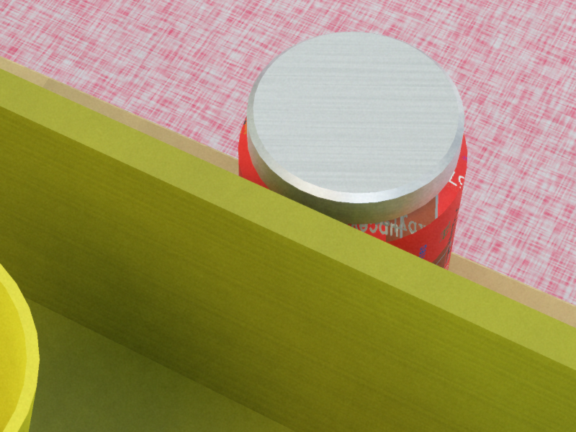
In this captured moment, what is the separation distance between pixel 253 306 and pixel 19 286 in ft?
0.38

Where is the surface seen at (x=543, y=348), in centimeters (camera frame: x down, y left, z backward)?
(3.5, -6.8, -39.9)

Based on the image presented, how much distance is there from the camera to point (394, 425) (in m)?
0.47

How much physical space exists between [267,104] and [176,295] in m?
0.07

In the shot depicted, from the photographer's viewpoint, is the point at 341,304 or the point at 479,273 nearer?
the point at 341,304

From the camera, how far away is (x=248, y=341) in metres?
0.48

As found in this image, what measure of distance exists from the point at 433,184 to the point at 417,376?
5.7 cm

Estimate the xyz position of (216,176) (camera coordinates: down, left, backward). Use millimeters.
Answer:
(-11, 21, -430)

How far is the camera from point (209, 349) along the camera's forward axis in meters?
0.50

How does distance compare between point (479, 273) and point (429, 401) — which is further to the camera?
point (479, 273)

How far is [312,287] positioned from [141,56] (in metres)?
1.31

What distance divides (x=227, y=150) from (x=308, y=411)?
45.52 inches

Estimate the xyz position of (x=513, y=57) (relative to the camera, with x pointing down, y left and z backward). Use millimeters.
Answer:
(-183, -259, -1722)

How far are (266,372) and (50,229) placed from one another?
0.09 metres

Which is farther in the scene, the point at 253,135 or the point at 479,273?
the point at 479,273

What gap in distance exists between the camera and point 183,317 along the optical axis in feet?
1.61

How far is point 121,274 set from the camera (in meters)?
0.49

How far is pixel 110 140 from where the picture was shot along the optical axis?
1.433 ft

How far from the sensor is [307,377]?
478 mm

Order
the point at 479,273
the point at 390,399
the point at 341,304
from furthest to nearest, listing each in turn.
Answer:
the point at 479,273, the point at 390,399, the point at 341,304

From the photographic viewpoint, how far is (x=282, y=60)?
18.09 inches

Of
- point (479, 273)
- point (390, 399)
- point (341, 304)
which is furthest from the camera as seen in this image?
point (479, 273)

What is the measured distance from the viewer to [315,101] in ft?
1.48
